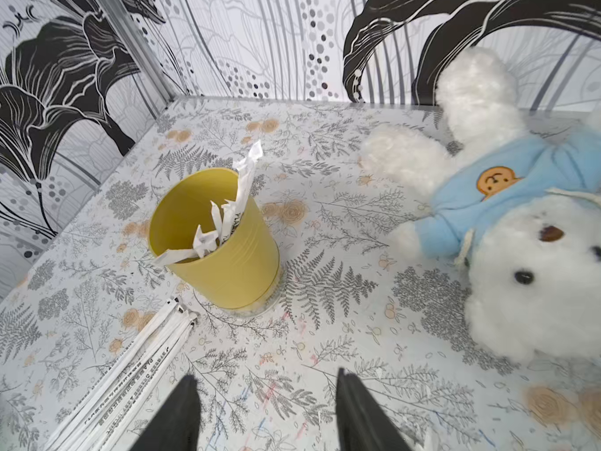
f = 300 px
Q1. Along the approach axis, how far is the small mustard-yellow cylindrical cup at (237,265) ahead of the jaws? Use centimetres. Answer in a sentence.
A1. In the gripper's forward direction, the gap from the tips to the small mustard-yellow cylindrical cup at (237,265) measures 18.3 centimetres.

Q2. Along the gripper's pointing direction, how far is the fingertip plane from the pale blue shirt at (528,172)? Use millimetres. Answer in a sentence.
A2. Counting only the direction the gripper points, the pale blue shirt at (528,172) is ahead of the jaw tips by 197 millimetres.

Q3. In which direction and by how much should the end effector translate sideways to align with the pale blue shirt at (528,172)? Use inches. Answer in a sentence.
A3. The left-right offset of the pale blue shirt at (528,172) with respect to the end effector is 9.1 inches to the right.

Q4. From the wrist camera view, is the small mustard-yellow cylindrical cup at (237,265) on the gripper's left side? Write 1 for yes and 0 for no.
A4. 1

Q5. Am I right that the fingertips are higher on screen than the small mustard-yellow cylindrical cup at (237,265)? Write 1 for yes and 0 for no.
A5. 0.

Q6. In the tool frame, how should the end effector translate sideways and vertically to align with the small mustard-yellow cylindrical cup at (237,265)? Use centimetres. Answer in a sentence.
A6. To center the small mustard-yellow cylindrical cup at (237,265) on the tool axis, the gripper moves 3.2 centimetres to the left and 8.1 centimetres down.

